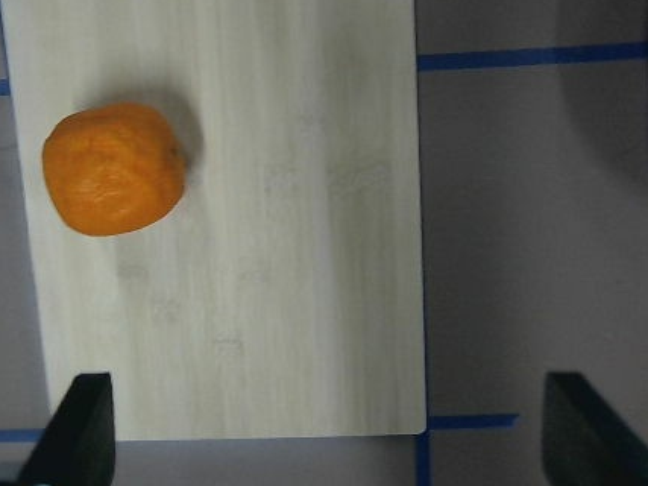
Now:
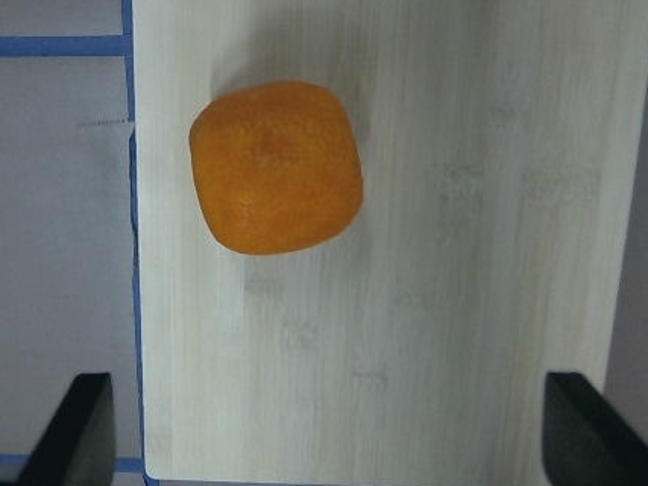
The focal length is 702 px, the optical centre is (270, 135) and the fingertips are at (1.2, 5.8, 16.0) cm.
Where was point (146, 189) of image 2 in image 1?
[31, 198]
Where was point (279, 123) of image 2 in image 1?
[100, 131]
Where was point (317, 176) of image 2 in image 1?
[130, 169]
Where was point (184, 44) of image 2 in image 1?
[49, 78]
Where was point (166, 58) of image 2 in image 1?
[36, 90]
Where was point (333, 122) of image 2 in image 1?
[144, 129]
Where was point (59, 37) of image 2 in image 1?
out of view
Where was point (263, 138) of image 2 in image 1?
[88, 143]
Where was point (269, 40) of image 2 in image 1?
[115, 75]
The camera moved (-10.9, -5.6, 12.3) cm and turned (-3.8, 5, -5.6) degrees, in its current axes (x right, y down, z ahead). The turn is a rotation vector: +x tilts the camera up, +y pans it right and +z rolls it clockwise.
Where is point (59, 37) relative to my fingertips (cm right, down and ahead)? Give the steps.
In image 1: out of view, so can't triangulate
Estimated depth ≈ 30.1 cm
Right of the camera = (x - centre x) × depth / focal length = (59 - 270) × 30.1 / 702 = -9.0 cm
Down from the camera = (y - centre y) × depth / focal length = (37 - 135) × 30.1 / 702 = -4.2 cm
From the fingertips = (right, down, depth) - fingertips = (-9.0, -4.2, 30.1) - (1.2, 5.8, 16.0) = (-10.2, -10.0, 14.1) cm
Between the fingers? no
